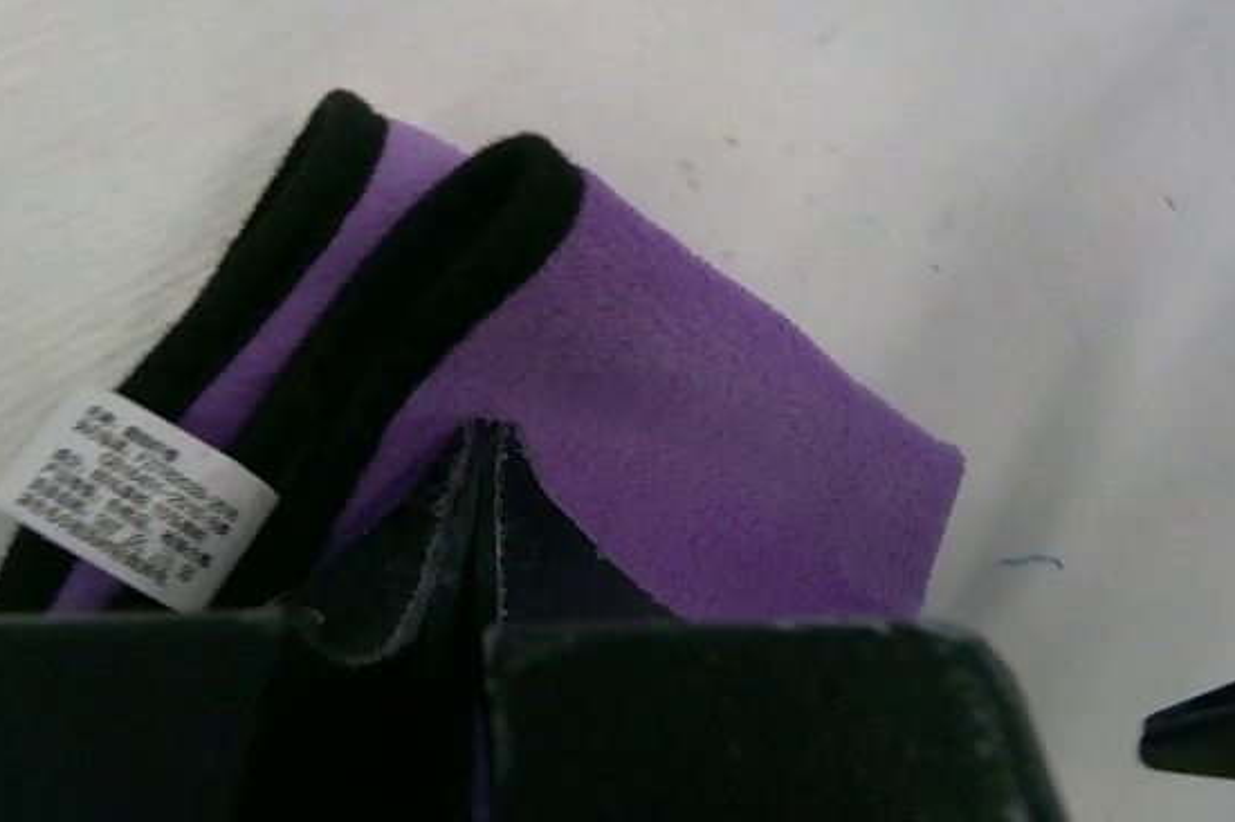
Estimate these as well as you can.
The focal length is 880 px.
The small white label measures 0.02 m across.
